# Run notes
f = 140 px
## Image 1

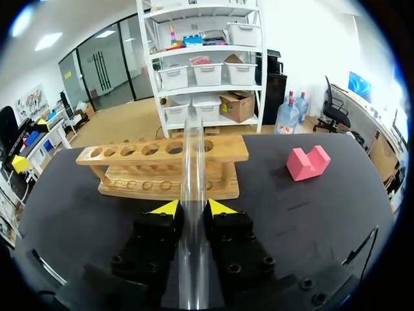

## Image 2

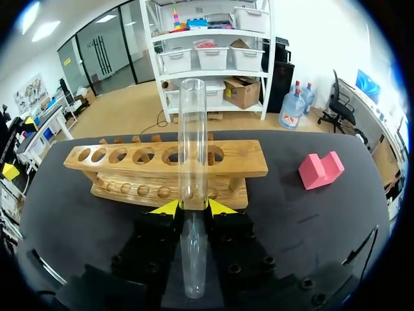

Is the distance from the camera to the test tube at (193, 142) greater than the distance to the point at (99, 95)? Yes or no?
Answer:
no
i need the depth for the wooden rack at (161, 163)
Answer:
From the viewpoint of this photo, the wooden rack at (161, 163) is 0.11 meters away.
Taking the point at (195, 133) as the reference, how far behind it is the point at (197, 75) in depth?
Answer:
Compared with the point at (195, 133), the point at (197, 75) is farther from the lens by 1.05 meters.
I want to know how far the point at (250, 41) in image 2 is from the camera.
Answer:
The camera is separated from the point at (250, 41) in image 2 by 1.16 meters.
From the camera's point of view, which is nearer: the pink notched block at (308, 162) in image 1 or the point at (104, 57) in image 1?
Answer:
Weighing the pink notched block at (308, 162) in image 1 against the point at (104, 57) in image 1 for camera distance, the nearer is the pink notched block at (308, 162) in image 1.
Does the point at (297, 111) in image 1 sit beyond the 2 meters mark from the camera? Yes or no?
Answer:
no
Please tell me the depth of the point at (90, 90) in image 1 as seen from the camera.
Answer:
The camera sees the point at (90, 90) in image 1 at a depth of 2.68 meters.
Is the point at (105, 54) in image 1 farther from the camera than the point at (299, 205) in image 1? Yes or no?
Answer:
yes
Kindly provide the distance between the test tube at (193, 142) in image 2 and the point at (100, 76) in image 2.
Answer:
The distance of the test tube at (193, 142) in image 2 from the point at (100, 76) in image 2 is about 4.08 meters.
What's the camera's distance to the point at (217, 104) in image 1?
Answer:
From the lens, the point at (217, 104) in image 1 is about 1.38 meters away.
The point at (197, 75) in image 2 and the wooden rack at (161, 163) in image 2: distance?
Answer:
The distance from the point at (197, 75) in image 2 to the wooden rack at (161, 163) in image 2 is 1.27 meters.
